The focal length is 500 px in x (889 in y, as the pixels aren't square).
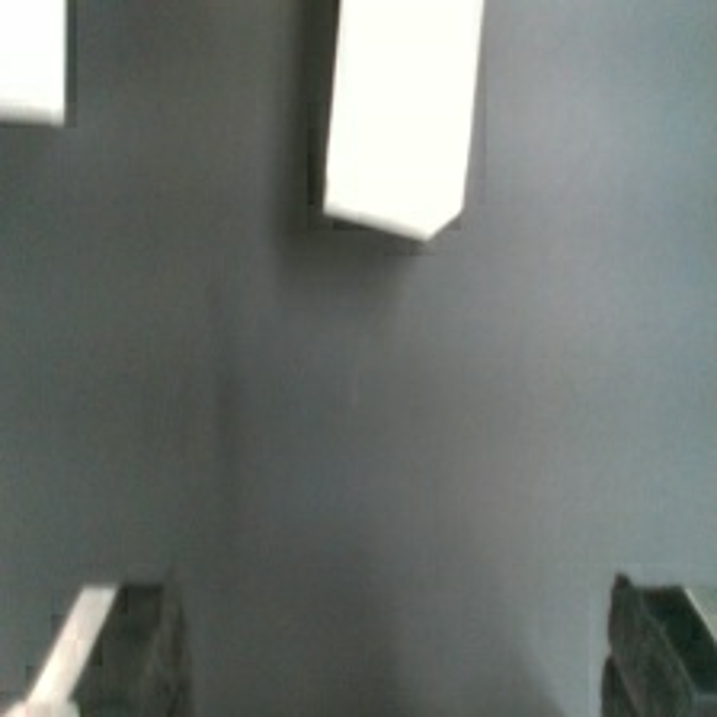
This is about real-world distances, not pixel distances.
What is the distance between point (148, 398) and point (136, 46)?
0.05 m

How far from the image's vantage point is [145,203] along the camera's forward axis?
0.14 m

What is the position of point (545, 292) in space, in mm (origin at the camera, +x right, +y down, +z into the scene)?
(54, -10, 149)

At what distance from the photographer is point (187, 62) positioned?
13.6 centimetres

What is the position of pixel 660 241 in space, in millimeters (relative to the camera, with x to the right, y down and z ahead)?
(89, -19, 153)

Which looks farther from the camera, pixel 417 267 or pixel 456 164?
pixel 417 267

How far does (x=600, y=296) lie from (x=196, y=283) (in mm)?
117

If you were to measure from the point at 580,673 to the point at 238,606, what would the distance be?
3.99 inches

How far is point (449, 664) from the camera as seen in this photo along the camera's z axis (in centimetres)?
14.7

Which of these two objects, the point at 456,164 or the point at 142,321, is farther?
the point at 142,321

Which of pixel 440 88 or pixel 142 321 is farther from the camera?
pixel 142 321

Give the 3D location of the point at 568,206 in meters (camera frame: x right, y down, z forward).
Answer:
(0.060, -0.024, 0.149)

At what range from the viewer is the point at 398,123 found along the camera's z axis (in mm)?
112

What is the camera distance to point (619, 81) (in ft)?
0.49

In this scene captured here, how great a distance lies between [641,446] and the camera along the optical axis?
0.15 m

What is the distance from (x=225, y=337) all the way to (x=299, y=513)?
34mm

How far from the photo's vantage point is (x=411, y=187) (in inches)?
4.46

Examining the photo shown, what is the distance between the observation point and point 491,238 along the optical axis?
0.483ft

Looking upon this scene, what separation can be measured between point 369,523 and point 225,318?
0.170 feet

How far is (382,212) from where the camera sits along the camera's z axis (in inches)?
4.51

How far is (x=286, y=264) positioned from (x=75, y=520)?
0.223ft
